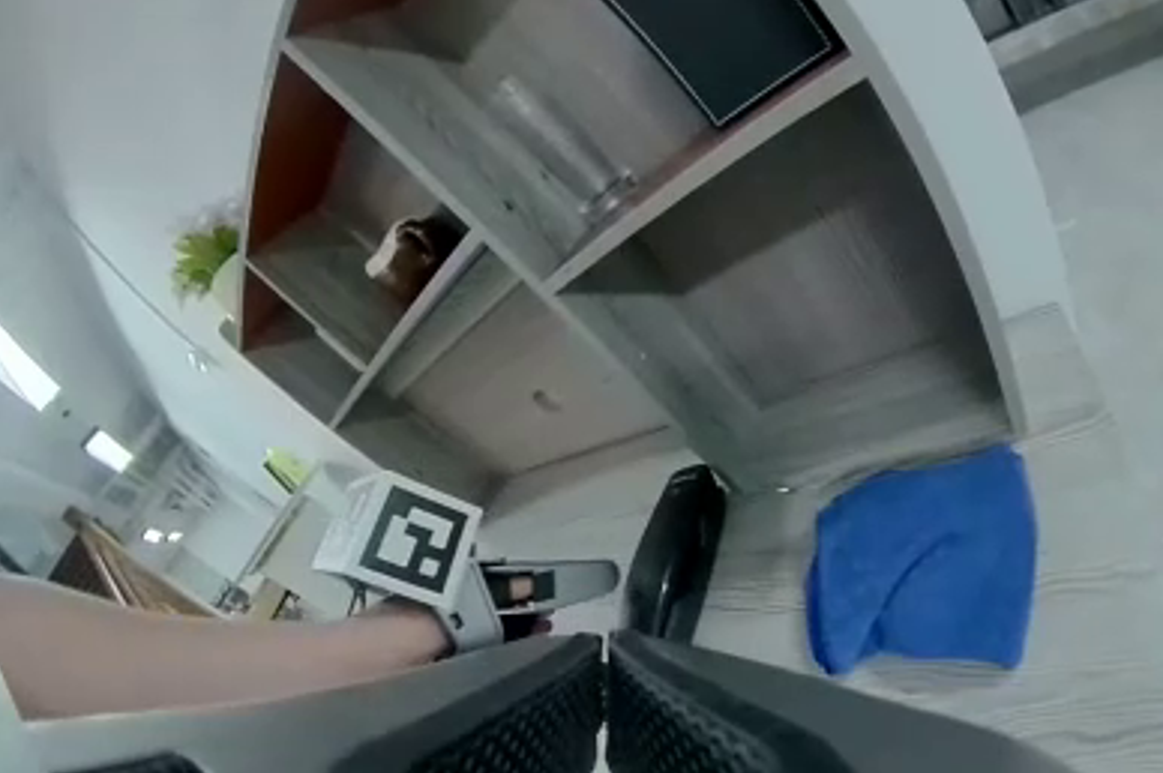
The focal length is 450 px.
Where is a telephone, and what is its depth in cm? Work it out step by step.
Position in the image: (681, 546)
Endpoints: (640, 540), (715, 561)
Size in the image = √((715 - 640)² + (561 - 540)²) = 78 px
Real size ≈ 7.0 cm
Depth = focal length · real size / size in the image = 450 · 7.0 / 78 = 40.4 cm
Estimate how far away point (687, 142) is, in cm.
32.8
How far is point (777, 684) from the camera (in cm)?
7.9
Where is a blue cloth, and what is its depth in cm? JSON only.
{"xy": [924, 552], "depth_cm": 23.3}
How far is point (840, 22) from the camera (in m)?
0.15
